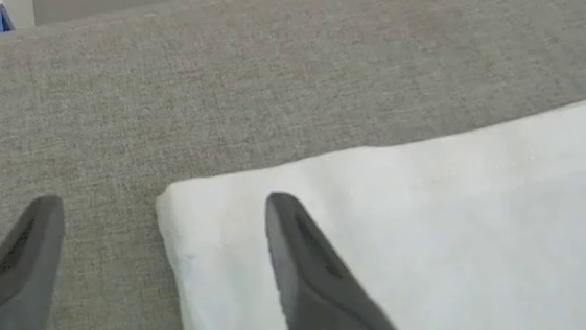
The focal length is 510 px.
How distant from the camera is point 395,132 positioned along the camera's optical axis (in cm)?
17.6

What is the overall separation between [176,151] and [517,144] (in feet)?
0.35

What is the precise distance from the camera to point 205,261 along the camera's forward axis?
0.14 meters

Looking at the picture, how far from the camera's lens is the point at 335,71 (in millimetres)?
181

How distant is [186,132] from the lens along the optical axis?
160 millimetres

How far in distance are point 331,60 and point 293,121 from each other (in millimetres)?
28

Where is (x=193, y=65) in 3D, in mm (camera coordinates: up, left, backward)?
(34, 33, -171)

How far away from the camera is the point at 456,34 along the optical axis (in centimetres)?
19.9

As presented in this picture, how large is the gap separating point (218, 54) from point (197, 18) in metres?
0.02

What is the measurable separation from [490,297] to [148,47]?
12.9 cm

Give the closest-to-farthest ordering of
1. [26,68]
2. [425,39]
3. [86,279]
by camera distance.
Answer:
[86,279]
[26,68]
[425,39]

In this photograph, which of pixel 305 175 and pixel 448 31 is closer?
pixel 305 175

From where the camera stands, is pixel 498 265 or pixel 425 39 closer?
pixel 498 265

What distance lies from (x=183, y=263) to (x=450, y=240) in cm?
7.8

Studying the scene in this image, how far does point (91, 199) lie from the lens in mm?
145

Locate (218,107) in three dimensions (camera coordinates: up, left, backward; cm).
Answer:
(1.9, 2.4, -16.6)

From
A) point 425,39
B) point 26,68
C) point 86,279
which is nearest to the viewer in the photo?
point 86,279

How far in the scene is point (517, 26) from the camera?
0.673 ft

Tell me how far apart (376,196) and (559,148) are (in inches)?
2.45

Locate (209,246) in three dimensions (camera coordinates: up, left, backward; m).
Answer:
(-0.023, 0.023, -0.145)

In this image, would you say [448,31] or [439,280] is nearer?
[439,280]

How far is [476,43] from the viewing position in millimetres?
199

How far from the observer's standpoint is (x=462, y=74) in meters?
0.19
